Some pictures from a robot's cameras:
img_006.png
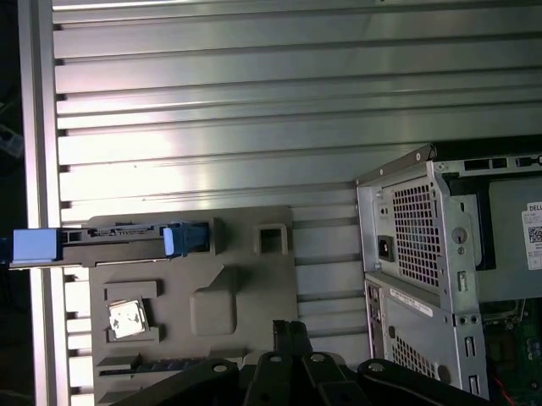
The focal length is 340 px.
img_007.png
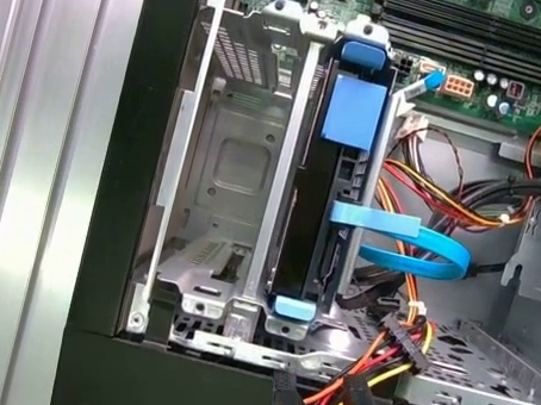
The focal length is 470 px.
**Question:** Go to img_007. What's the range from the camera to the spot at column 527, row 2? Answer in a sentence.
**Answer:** Relative to the camera, the spot at column 527, row 2 sits at a depth of 32 cm.

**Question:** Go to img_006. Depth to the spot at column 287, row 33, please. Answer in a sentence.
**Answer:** Looking through the camera, the spot at column 287, row 33 is about 38 cm away.

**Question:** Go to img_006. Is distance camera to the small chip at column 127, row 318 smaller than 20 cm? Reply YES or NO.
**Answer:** NO

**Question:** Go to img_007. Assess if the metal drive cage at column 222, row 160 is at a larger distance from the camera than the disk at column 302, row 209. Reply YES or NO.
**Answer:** YES

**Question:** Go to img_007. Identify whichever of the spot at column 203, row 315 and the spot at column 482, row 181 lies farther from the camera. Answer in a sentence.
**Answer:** Looking at the spot at column 203, row 315 and the spot at column 482, row 181, the one further back is the spot at column 482, row 181.

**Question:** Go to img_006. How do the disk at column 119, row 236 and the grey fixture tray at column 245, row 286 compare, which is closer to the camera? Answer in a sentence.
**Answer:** Between the disk at column 119, row 236 and the grey fixture tray at column 245, row 286, the one more in the foreground is the disk.

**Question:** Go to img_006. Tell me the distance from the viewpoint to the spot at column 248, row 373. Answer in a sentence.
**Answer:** The picture puts the spot at column 248, row 373 at a depth of 11 cm.

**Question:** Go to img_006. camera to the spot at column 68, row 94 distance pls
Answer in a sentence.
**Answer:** By my estimate, the spot at column 68, row 94 is 37 cm from the camera.

